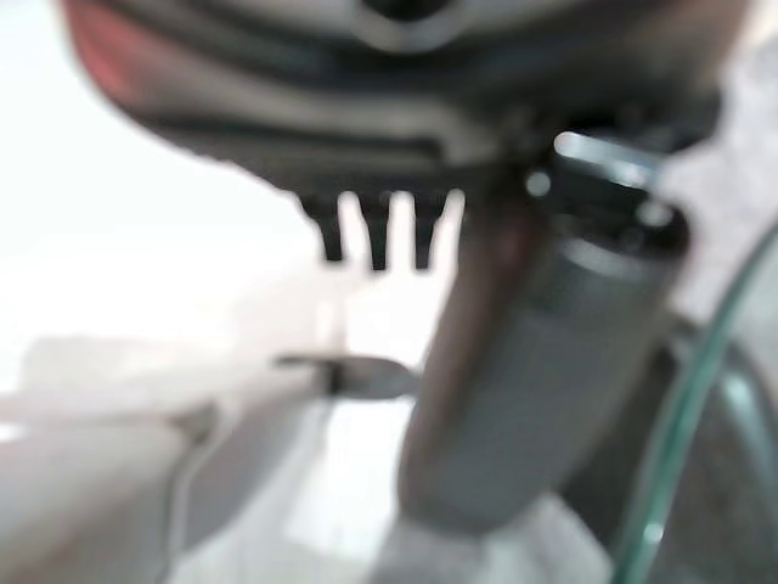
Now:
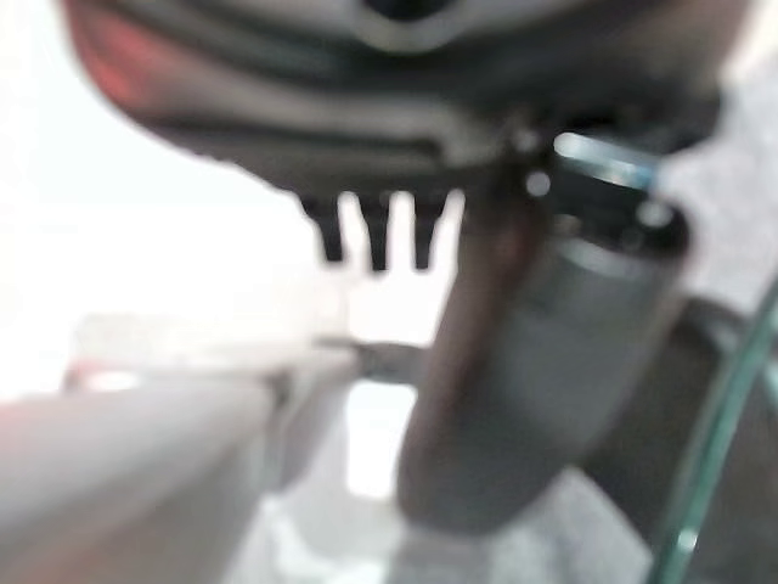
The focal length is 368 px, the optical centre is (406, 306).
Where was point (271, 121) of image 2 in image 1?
on the gripper
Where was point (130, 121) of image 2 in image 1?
on the gripper
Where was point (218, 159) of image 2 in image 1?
on the gripper
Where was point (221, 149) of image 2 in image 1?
on the gripper
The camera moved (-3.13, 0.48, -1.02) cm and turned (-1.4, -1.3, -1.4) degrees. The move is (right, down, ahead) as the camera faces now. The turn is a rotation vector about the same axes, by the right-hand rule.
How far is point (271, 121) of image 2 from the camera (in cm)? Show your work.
In image 1: it moves with the camera, so can't triangulate
Depth: about 4.5 cm
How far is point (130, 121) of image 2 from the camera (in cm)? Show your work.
In image 1: it moves with the camera, so can't triangulate
Depth: about 4.9 cm
